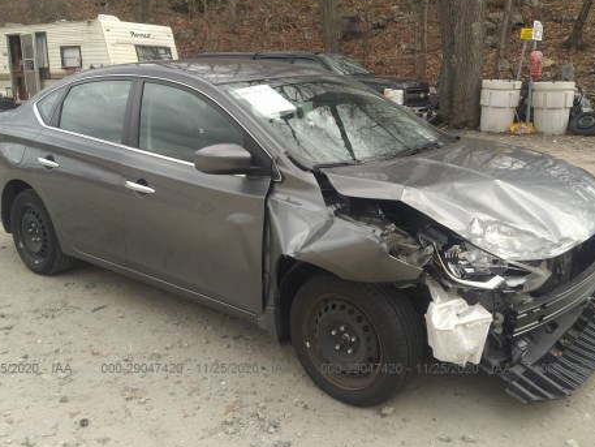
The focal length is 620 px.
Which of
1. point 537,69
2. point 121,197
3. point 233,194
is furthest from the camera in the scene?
point 537,69

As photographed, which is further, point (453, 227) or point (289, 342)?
point (289, 342)

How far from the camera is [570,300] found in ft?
10.3

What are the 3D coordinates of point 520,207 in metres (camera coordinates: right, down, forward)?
(1.11, -0.08, 3.07)

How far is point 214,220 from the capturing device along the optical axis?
350 cm

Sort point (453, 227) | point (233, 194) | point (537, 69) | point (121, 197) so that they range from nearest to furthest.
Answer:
point (453, 227)
point (233, 194)
point (121, 197)
point (537, 69)

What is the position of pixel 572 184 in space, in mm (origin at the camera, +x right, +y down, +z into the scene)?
(1574, -224, 3519)

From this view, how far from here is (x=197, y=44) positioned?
22784 mm

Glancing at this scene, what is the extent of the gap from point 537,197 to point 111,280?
3.32 m

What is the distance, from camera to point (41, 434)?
310cm

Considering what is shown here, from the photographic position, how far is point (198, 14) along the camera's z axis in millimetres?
24363

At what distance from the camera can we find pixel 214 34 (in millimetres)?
23041

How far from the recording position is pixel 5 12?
28.2 m

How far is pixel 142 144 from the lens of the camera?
3.98 m

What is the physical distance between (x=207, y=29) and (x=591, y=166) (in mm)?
17129

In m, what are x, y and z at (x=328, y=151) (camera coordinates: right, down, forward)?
(0.18, -0.41, 3.52)

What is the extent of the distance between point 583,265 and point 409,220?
3.53 ft

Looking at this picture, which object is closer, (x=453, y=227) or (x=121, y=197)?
(x=453, y=227)

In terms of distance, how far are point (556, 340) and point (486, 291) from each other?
2.20 ft

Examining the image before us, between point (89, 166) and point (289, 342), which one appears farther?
point (89, 166)

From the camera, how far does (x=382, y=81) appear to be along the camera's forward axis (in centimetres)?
1312

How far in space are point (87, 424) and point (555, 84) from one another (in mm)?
11202

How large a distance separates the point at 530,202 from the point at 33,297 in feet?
11.8
